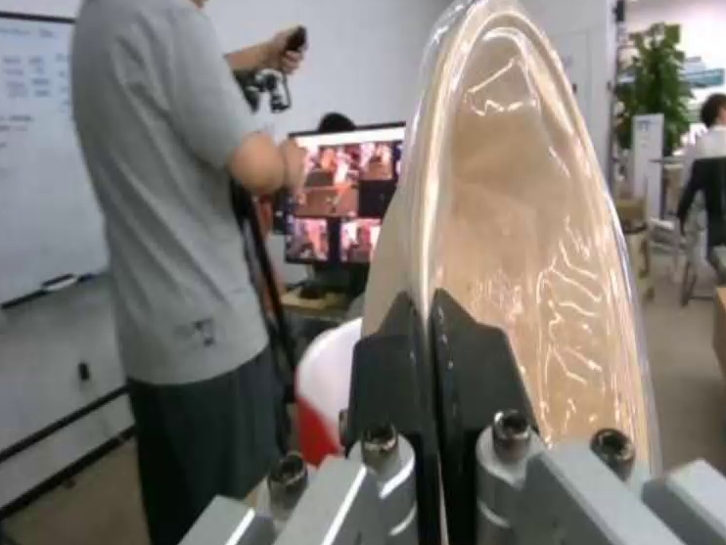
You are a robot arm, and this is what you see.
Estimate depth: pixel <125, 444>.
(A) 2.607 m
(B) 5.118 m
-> (A) 2.607 m
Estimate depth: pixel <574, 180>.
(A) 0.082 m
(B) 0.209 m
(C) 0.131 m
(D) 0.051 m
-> (B) 0.209 m
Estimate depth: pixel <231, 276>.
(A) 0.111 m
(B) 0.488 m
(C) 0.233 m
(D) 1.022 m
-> (D) 1.022 m
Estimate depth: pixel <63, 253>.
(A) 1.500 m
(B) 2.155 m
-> (B) 2.155 m
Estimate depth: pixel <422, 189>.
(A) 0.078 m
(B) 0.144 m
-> (B) 0.144 m
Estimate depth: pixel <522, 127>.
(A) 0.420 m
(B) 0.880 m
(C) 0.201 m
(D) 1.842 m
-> (C) 0.201 m
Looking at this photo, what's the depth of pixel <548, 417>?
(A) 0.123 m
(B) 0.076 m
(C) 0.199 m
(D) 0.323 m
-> (C) 0.199 m
